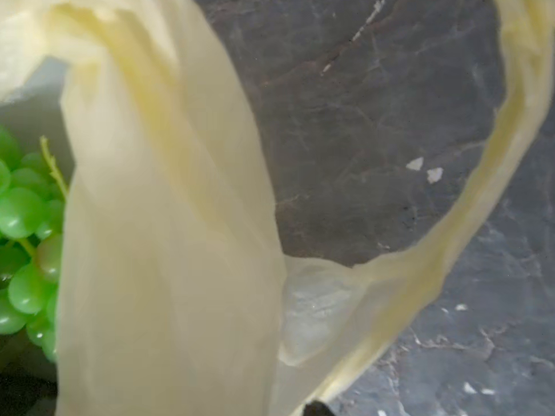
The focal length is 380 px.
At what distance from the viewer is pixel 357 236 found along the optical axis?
16.7 cm

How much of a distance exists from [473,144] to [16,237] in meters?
0.176

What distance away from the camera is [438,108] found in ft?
0.539

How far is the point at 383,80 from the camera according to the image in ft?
0.543

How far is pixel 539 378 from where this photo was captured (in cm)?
16.3

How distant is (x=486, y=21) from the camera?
16.3 cm

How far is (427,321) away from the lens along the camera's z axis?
6.50 inches

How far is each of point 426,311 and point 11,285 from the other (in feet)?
0.529

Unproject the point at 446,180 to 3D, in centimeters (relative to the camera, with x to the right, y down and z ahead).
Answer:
(6.0, -1.0, 16.4)

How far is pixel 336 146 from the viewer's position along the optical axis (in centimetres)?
16.7

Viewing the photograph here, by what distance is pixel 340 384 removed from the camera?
0.163 meters

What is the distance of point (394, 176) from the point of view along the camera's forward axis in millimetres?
166

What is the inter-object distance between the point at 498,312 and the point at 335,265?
2.22 inches

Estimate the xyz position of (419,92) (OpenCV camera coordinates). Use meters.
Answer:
(0.051, -0.042, 0.165)

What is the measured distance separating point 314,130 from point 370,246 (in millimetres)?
49

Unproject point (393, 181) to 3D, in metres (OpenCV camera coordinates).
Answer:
(0.042, -0.010, 0.166)

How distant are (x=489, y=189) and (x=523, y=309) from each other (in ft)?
0.135

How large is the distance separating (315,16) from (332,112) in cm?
3.9
